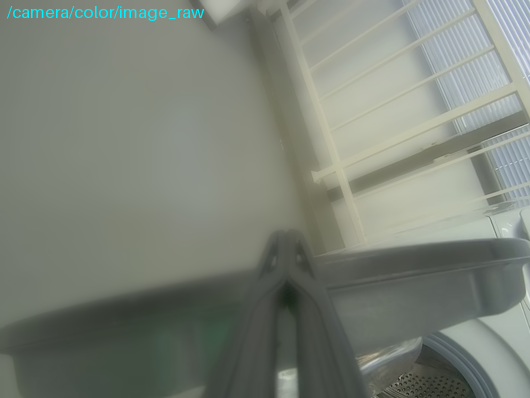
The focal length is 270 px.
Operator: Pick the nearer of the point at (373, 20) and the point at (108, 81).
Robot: point at (108, 81)
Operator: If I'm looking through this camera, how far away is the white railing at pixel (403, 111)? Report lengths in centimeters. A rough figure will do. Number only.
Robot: 105
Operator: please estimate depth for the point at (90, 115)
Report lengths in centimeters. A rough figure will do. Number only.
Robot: 66
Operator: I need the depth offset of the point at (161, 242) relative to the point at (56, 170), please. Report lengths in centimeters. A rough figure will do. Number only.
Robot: 16
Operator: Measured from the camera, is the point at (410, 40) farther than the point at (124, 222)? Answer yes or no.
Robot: yes
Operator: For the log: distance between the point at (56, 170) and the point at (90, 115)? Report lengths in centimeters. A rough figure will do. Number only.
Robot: 16
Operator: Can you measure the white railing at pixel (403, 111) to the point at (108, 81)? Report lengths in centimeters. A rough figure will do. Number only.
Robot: 103
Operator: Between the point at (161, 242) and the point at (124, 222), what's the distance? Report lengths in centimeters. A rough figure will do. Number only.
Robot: 11
